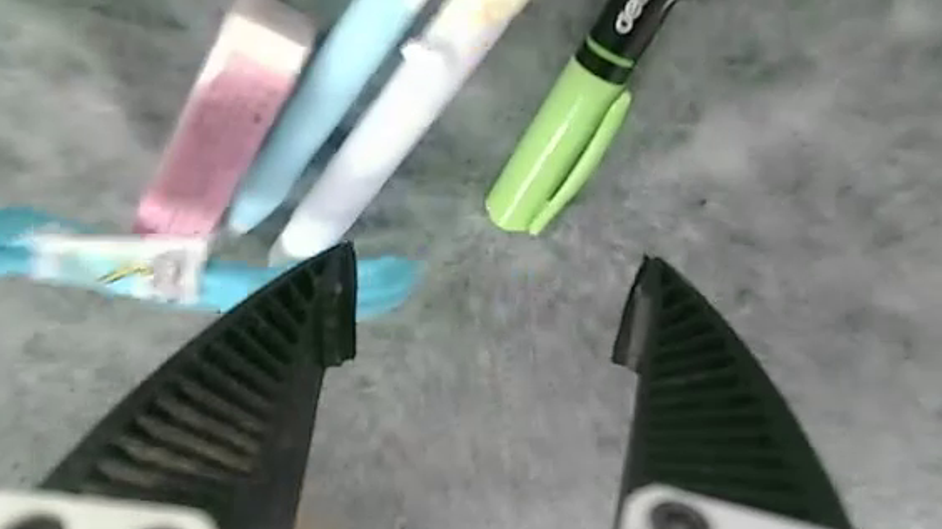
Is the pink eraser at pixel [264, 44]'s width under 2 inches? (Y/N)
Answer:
Y
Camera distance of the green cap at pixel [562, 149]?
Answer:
Depth: 15 centimeters.
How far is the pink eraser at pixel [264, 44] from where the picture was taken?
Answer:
Around 14 centimeters.
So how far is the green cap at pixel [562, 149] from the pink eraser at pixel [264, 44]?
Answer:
~6 centimeters
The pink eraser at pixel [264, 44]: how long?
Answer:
It measures roughly 5 centimeters.
